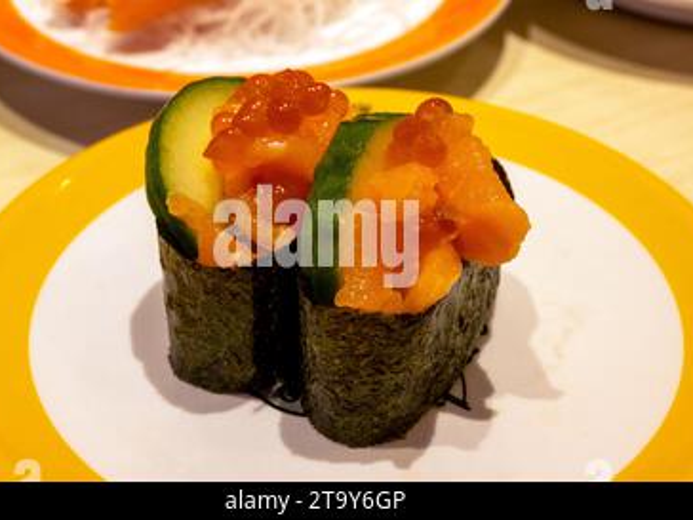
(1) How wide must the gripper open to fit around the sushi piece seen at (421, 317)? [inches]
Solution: roughly 1.2 inches
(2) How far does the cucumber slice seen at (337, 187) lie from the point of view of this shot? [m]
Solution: roughly 0.235 meters
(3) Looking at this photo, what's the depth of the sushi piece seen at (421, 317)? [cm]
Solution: roughly 23.7 centimeters
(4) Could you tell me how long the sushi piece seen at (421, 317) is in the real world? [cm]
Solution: roughly 5.8 centimeters
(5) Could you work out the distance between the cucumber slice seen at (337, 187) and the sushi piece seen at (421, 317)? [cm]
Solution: roughly 2.5 centimeters
